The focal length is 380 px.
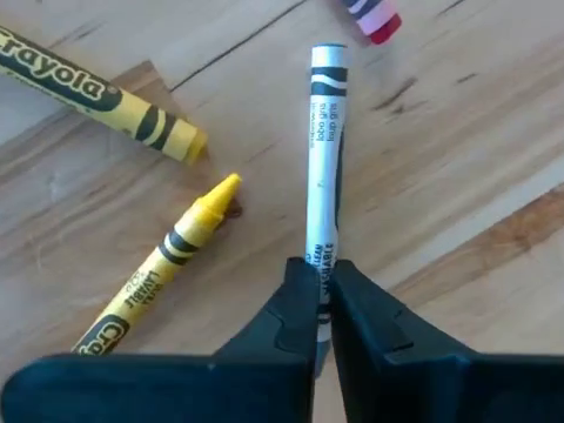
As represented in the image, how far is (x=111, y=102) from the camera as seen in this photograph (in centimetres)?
8.0

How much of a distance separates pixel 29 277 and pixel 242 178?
0.057 m

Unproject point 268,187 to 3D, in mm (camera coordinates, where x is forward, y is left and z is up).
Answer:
(96, 3, 6)

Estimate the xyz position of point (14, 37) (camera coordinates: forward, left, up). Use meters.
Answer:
(0.076, 0.053, 0.035)

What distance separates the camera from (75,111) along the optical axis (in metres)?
0.083

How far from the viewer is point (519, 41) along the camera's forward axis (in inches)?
3.76

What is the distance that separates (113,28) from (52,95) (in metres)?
0.019

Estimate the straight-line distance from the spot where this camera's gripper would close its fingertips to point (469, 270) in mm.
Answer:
45

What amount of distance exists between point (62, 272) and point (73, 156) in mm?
29

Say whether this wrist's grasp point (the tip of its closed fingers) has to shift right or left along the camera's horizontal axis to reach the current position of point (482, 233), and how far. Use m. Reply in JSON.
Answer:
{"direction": "right", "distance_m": 0.047}

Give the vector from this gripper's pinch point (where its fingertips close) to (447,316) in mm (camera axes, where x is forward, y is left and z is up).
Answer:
(9, -40, -13)

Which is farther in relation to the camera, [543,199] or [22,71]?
[543,199]

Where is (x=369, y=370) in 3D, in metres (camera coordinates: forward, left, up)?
(0.064, -0.015, -0.027)

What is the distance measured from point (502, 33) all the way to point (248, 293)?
3.69 inches

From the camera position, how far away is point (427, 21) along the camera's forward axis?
3.56 inches

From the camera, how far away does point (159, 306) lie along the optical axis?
0.331 feet

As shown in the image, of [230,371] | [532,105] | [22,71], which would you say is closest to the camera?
[230,371]

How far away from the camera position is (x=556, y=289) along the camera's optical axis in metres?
0.123

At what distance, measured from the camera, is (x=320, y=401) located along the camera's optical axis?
12.0cm

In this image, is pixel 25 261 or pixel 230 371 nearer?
pixel 230 371

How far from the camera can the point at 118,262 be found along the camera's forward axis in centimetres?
9.5

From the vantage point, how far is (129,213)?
9.2cm

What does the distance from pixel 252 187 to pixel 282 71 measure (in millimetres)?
28

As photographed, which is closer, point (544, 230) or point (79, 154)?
point (79, 154)

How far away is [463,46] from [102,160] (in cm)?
9.1

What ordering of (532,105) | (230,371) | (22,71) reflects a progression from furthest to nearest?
(532,105)
(22,71)
(230,371)

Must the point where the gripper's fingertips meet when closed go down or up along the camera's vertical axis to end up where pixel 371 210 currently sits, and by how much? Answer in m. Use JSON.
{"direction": "up", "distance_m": 0.020}
